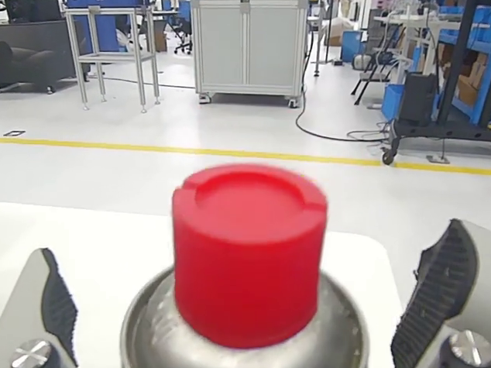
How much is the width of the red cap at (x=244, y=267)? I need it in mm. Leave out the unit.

29

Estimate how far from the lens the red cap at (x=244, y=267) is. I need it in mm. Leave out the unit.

66

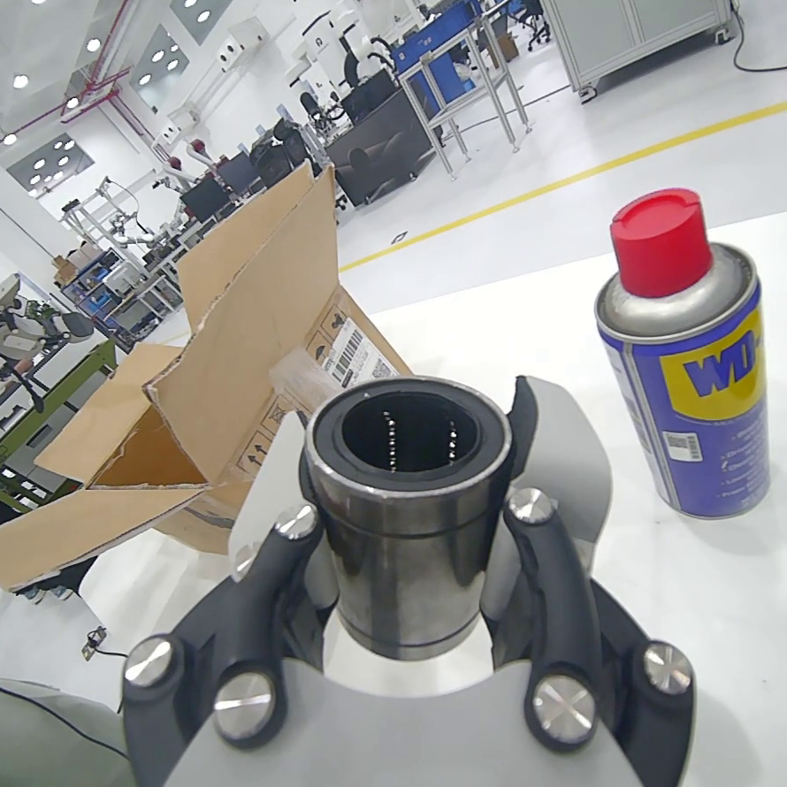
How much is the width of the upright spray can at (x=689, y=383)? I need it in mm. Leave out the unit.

64

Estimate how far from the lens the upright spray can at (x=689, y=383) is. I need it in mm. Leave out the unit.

177

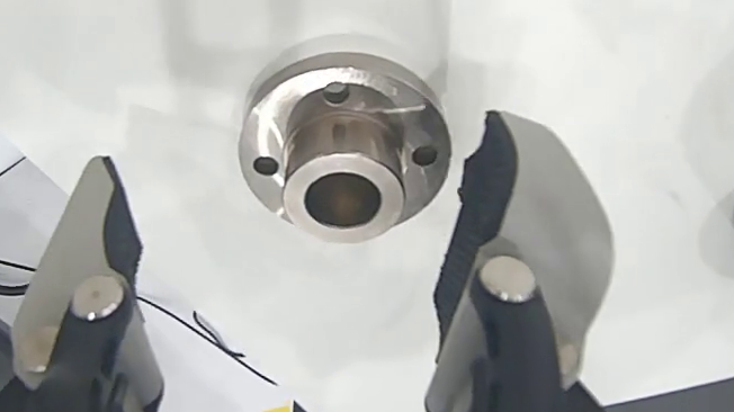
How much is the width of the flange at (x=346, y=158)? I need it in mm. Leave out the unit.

54

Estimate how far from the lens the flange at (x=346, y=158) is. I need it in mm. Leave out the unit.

124

